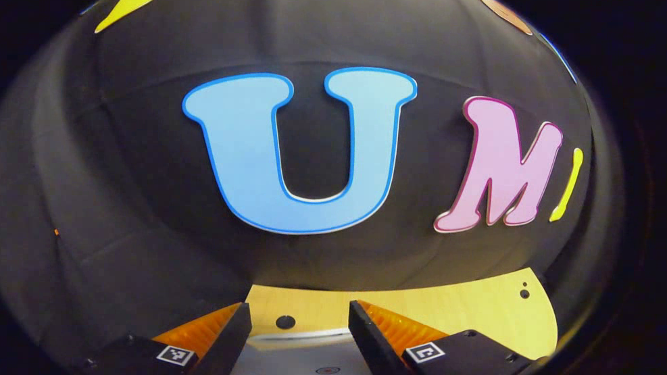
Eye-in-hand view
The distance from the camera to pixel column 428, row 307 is 53.2 cm.
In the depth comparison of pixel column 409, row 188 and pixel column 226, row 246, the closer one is pixel column 409, row 188.
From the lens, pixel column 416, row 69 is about 25.8 cm away.
